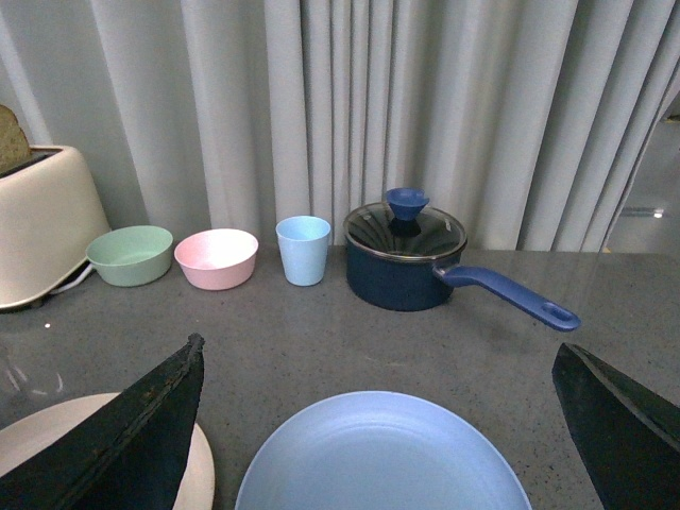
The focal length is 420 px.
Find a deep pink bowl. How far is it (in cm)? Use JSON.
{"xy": [204, 250], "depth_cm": 64.5}
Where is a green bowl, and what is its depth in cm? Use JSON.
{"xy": [140, 262], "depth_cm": 58.1}
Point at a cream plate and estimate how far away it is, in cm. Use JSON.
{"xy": [34, 432], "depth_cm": 36.6}
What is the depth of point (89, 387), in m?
0.438
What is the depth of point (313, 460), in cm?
36.2
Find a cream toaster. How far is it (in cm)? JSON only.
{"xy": [53, 217], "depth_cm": 56.7}
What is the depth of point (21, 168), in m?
0.551
